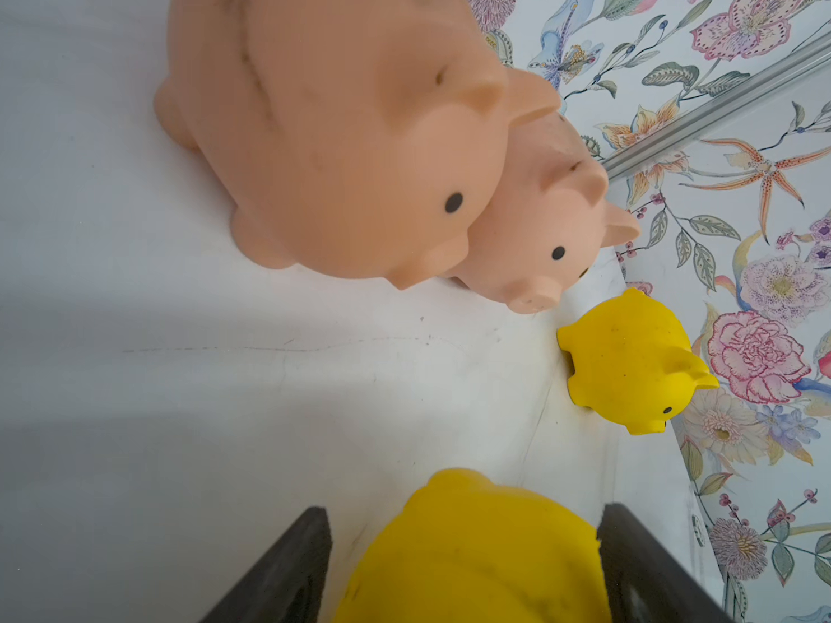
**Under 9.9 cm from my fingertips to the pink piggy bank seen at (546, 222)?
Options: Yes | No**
No

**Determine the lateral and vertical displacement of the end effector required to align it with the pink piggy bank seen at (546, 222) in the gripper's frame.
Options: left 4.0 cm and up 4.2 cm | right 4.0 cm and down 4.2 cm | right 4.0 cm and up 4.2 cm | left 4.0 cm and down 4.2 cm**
right 4.0 cm and up 4.2 cm

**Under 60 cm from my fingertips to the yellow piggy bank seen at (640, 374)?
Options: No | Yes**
Yes

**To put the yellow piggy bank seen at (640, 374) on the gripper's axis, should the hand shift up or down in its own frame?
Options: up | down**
down

